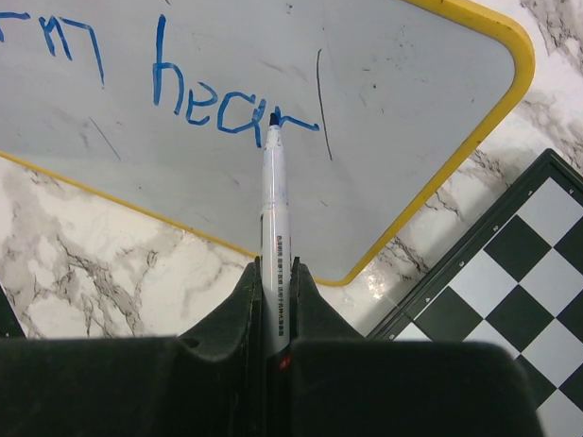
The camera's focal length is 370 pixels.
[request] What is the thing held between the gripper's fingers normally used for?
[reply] It is a pen or marker, normally used for writing or drawing.
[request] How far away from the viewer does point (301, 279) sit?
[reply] 12.0 centimetres
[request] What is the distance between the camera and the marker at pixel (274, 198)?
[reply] 11.9 centimetres
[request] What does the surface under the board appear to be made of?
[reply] It looks like marble or a marble-patterned material, white with grey and brownish veins.
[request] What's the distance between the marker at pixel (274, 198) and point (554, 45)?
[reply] 29.5 centimetres
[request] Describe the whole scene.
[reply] A dark gripper holds a white marker with its tip against a pale grey board with a yellow edge, where blue handwritten letters can be seen. The board lies on a white surface with marble-like veins. At the lower right is part of a black and white checkered board with a dark border.
